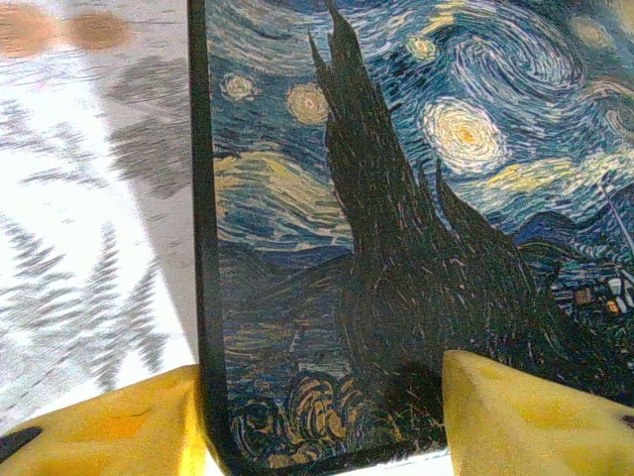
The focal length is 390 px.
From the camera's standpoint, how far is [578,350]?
4.48 inches

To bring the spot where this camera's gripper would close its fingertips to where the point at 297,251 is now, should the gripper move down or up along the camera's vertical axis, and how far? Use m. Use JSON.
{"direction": "up", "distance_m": 0.031}

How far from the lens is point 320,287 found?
9.3 cm

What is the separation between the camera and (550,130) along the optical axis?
13.9 centimetres

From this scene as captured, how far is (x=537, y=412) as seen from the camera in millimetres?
72

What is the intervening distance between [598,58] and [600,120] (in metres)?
0.034

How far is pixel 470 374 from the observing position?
0.080 metres

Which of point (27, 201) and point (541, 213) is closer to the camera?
point (541, 213)

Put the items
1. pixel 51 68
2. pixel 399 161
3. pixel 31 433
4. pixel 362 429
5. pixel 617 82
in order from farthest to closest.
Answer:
pixel 51 68 → pixel 617 82 → pixel 399 161 → pixel 362 429 → pixel 31 433

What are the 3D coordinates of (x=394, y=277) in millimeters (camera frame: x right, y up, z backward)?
(19, -10, -100)

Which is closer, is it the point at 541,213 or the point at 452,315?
the point at 452,315

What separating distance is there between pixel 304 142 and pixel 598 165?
11.2 centimetres

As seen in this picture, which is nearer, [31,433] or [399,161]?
[31,433]

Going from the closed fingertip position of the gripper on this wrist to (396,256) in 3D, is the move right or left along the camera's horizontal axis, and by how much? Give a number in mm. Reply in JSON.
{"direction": "right", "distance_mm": 18}

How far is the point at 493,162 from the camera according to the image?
124 millimetres

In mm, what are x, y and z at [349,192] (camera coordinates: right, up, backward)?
(8, 12, -105)

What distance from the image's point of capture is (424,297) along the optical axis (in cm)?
10.1

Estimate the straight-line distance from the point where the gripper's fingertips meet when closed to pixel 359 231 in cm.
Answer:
3.8

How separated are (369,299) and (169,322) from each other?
10.5 cm

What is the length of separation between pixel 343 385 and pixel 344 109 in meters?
0.077

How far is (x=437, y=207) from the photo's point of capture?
0.111 m

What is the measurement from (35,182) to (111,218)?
3.8 centimetres

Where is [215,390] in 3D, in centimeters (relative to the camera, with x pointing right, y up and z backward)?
(-2.3, -3.3, -8.3)

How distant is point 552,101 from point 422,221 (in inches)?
3.25

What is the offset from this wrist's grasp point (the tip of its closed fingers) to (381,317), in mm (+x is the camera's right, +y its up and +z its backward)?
(13, 15, -2)

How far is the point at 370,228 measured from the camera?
0.338 ft

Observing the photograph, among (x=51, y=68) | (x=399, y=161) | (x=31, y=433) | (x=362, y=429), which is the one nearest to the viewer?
(x=31, y=433)
